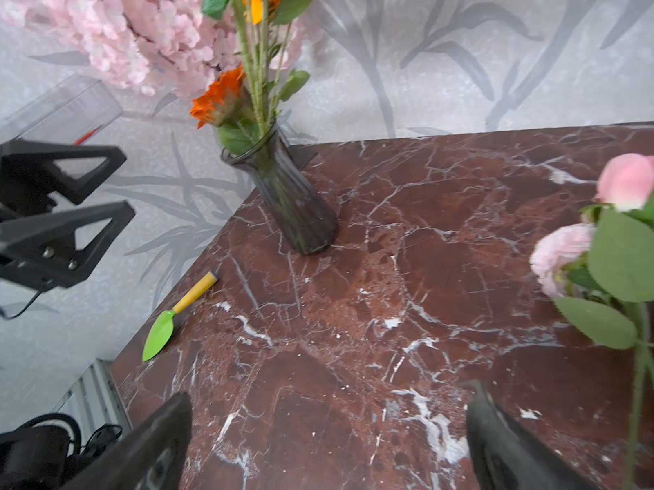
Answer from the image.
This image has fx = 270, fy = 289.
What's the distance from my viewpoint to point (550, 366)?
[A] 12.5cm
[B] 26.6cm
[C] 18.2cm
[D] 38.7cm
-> B
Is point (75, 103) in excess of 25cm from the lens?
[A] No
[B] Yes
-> B
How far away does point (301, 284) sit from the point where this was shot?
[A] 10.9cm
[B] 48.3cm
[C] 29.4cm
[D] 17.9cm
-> B
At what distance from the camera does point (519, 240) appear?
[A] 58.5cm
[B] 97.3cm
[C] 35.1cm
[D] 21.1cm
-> C
